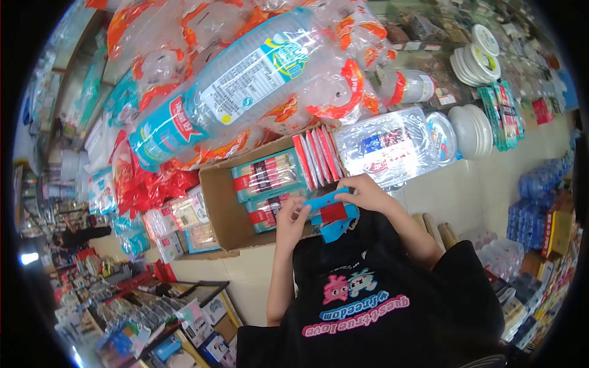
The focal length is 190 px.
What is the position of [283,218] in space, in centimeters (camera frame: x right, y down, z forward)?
(-3.3, 7.6, 36.5)

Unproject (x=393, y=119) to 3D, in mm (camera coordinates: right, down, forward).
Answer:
(256, -167, 457)

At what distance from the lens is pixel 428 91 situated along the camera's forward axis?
0.475 metres

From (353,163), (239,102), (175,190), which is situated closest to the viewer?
(239,102)

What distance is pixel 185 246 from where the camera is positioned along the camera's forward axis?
2.257ft

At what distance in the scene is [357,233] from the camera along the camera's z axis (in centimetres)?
43.6

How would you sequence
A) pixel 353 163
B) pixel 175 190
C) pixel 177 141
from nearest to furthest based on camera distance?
pixel 177 141 < pixel 353 163 < pixel 175 190

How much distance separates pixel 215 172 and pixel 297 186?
280mm

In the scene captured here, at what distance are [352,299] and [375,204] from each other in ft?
0.589

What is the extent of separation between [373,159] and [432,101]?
395 millimetres

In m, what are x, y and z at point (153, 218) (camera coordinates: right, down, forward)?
(-0.589, 0.154, 0.576)

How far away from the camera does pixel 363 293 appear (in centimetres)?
24.3

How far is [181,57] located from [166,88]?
11.1cm

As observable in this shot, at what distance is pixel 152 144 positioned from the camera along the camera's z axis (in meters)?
0.270

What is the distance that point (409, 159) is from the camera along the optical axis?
45.4 centimetres

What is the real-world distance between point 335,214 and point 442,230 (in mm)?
1187

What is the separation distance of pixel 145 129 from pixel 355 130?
1.619 ft

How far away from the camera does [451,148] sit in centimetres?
54.3

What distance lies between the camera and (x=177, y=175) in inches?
19.79

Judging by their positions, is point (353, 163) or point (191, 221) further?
point (191, 221)

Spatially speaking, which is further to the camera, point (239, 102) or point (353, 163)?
point (353, 163)

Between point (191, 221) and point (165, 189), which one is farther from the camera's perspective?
point (191, 221)

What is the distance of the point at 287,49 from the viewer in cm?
19.8
